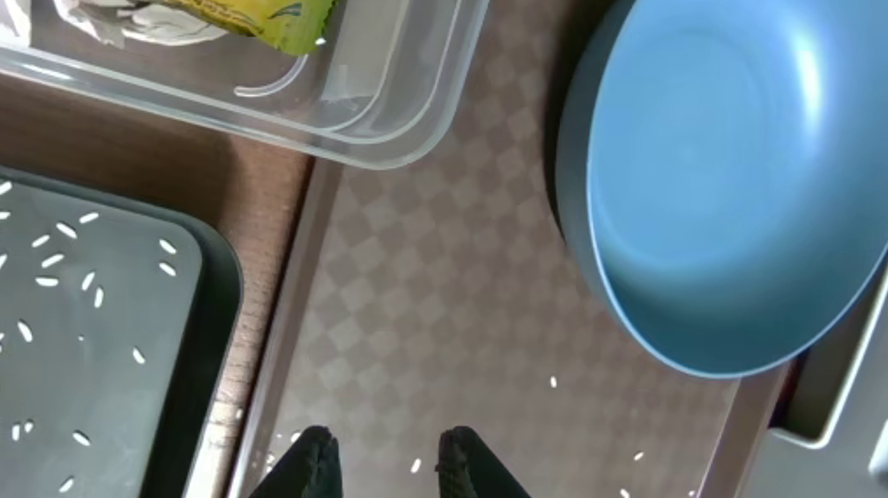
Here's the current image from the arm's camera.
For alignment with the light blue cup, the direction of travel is right.
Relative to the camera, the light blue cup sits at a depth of 0.291 m.
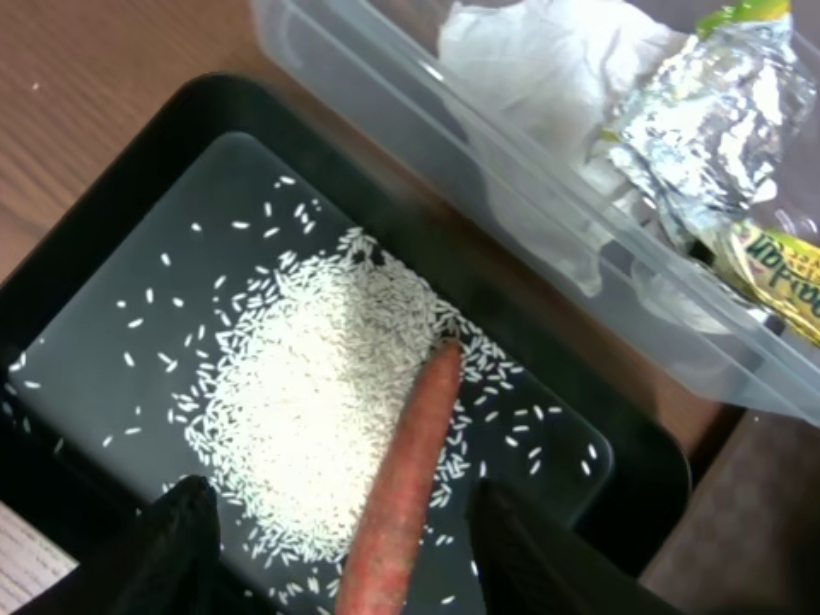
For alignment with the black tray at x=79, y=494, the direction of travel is left.
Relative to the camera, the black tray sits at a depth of 0.240 m.
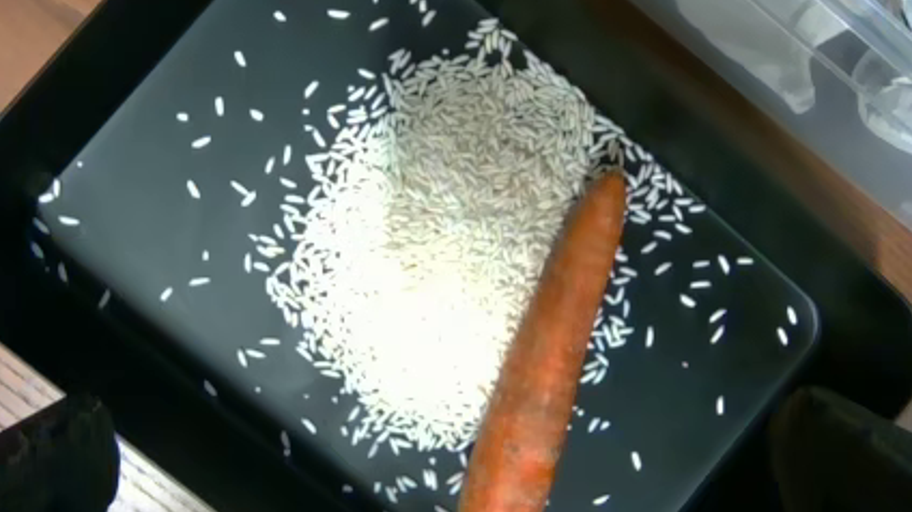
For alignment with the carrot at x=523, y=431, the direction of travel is right.
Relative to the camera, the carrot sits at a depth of 0.224 m.
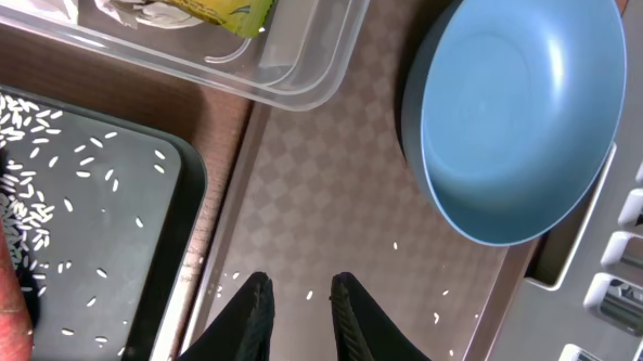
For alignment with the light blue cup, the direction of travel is right.
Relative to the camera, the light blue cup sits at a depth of 0.294 m.
